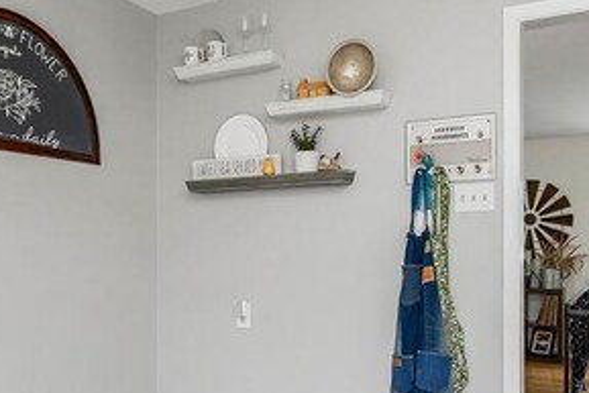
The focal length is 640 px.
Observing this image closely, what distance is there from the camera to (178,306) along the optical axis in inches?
142

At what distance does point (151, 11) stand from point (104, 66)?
538 millimetres

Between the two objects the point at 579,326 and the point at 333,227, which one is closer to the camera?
the point at 333,227

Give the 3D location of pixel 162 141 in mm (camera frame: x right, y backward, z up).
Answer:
(-773, -3735, 313)

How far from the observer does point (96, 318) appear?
3264mm

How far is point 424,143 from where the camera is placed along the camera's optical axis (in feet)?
9.80

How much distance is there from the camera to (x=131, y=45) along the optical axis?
3.62 metres

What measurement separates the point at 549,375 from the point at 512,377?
3.63 m

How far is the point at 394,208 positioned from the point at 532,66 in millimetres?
2360

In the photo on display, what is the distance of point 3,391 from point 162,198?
138 centimetres

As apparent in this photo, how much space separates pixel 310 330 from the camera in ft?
10.6

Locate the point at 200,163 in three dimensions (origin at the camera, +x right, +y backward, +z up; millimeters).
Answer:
(-513, -3490, 171)

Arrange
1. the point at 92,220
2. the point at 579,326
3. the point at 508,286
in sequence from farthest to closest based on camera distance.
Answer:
the point at 579,326 → the point at 92,220 → the point at 508,286

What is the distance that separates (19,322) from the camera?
2.86m

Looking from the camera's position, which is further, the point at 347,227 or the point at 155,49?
the point at 155,49

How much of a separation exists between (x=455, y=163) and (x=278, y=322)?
1224mm

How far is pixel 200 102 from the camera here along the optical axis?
143 inches

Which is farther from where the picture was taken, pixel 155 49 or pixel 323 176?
pixel 155 49

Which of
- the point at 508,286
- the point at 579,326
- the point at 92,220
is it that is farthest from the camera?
the point at 579,326

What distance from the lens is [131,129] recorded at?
3580 mm

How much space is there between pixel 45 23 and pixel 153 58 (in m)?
0.78

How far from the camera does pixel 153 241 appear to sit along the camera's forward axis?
12.1ft

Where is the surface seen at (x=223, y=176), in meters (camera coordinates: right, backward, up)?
(-0.38, -3.40, 0.10)
